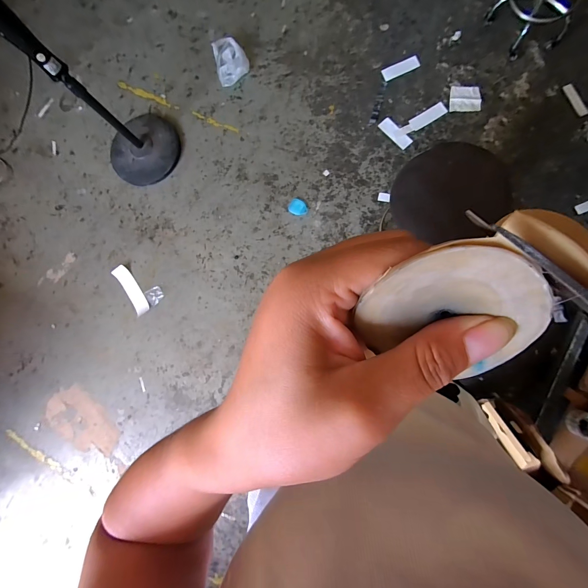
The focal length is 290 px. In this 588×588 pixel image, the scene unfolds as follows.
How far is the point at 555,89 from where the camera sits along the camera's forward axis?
1.213 meters

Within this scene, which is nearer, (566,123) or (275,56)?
(566,123)

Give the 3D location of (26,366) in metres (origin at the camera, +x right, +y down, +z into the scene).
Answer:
(-1.287, 0.351, 1.418)

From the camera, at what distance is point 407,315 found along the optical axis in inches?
4.22

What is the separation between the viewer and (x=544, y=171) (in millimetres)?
1206

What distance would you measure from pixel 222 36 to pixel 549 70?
1.462 meters

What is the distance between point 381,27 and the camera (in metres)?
1.339

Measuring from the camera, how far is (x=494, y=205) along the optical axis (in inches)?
31.41

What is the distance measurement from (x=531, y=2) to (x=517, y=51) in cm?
15.0

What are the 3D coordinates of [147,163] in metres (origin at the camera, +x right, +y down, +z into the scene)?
(-0.705, -0.624, 1.414)

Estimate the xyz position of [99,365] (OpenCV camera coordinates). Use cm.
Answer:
(-91.1, 33.6, 137.9)

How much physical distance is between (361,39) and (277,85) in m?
0.435

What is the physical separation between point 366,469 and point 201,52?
186.1cm

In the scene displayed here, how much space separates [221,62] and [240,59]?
9.5cm

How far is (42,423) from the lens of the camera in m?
1.382

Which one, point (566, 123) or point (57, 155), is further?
point (57, 155)

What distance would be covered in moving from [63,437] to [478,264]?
183.2cm

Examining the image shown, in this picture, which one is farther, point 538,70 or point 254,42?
point 254,42

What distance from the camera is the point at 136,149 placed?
54.95 inches

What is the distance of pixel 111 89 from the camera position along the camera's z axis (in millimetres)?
1464

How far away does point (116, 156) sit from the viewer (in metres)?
1.427
